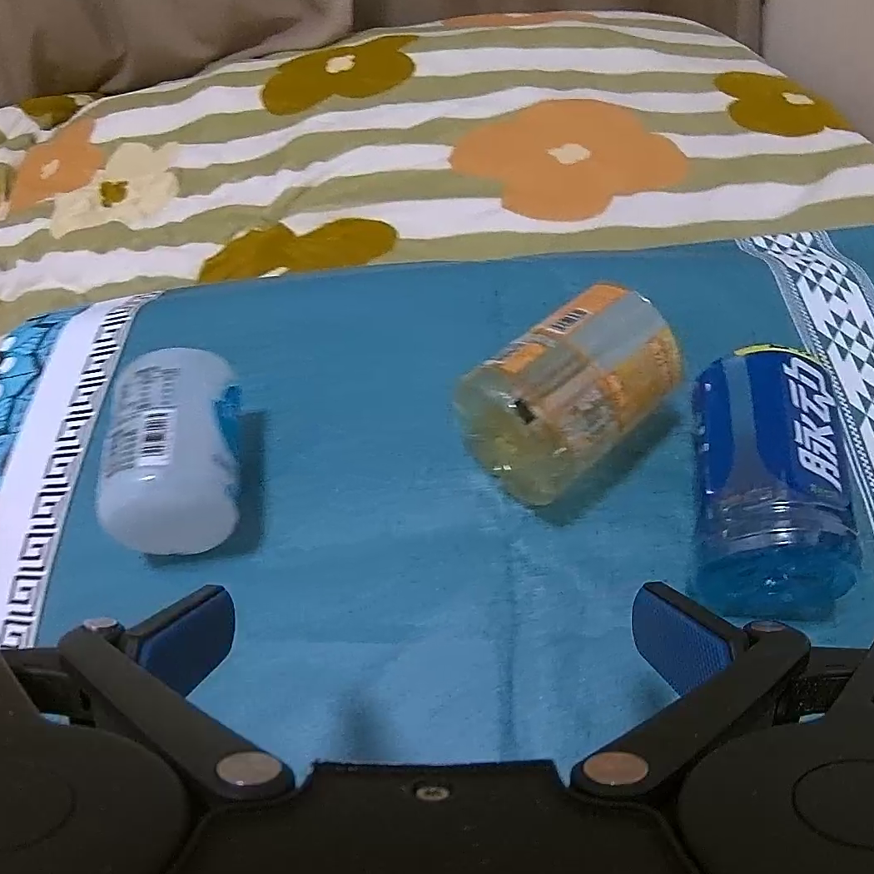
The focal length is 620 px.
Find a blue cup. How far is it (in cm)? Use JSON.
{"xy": [771, 480], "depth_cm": 18.1}
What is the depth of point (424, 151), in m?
0.728
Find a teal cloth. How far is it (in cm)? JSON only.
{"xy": [363, 522], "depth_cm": 26.0}
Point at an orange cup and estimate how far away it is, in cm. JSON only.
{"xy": [571, 397], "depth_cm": 21.3}
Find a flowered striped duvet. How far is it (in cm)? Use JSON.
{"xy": [446, 122], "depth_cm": 76.0}
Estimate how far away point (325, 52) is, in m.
0.927
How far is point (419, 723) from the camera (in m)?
0.212
